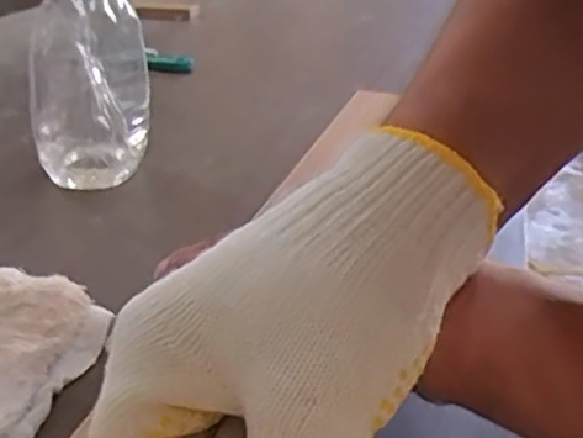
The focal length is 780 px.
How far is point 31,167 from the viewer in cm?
66.1

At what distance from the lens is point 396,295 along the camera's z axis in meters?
0.206

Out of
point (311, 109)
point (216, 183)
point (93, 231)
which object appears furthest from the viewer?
point (311, 109)

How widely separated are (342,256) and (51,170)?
0.448 m

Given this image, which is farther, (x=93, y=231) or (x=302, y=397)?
(x=93, y=231)

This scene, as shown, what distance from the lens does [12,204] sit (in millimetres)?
587

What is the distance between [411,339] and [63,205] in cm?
42.9

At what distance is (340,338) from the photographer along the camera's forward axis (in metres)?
0.201

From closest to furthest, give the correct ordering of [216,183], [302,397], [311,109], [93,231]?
[302,397] → [93,231] → [216,183] → [311,109]

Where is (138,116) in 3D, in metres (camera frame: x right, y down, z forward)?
(-0.122, -0.082, 0.613)

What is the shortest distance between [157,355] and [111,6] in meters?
0.423

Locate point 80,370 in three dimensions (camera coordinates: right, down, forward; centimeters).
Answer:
(-10.5, 7.5, 37.9)

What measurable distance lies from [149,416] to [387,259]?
7.7 cm

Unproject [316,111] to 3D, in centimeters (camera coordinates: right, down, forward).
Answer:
(2.5, -11.3, 82.9)

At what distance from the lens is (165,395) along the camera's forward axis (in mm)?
211

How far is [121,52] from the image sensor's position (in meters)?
0.596

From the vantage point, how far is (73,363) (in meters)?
0.380

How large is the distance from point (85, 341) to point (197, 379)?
7.72 inches

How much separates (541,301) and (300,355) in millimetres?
128

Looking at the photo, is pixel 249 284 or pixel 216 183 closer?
pixel 249 284

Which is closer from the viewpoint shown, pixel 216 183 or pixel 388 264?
pixel 388 264

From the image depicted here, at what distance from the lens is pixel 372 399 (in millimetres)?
202

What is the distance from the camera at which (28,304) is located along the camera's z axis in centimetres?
39.7
